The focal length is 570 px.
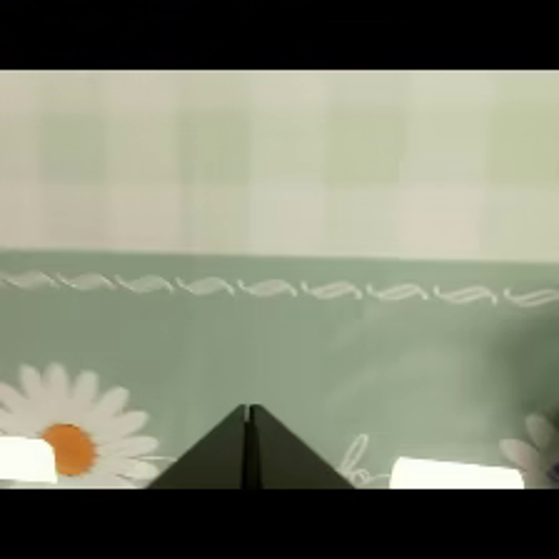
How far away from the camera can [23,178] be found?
345mm

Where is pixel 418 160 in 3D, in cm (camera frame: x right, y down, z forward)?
(9.3, -7.9, 30.3)

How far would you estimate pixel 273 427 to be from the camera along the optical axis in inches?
6.73

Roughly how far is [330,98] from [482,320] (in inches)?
5.79

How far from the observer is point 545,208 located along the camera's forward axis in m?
0.30

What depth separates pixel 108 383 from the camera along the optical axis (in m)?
0.37

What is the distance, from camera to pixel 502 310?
31.4 cm

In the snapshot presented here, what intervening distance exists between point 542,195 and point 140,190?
0.716ft

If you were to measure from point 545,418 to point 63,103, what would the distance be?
0.33 m

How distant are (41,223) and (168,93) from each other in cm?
11.1

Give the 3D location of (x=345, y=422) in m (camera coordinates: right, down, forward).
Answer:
(0.063, 0.068, 0.348)

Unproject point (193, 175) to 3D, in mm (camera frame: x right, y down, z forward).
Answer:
(-28, -77, 327)

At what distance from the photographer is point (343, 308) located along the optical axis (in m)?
0.33

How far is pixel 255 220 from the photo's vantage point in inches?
12.87

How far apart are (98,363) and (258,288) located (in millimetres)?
117

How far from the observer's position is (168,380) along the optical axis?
363 millimetres

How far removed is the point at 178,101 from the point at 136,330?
13.9cm

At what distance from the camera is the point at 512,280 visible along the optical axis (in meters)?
0.31
